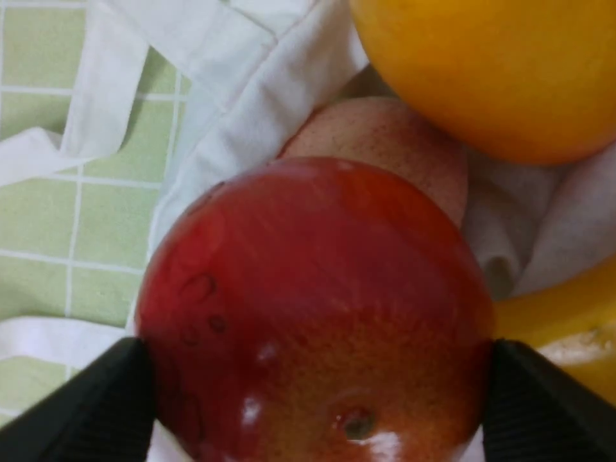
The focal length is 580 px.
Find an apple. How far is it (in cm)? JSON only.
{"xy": [311, 256], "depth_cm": 9.8}
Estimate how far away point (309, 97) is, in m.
0.174
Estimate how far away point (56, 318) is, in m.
0.276
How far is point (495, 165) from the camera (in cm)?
21.0
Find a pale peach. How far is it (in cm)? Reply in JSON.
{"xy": [388, 138], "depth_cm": 16.7}
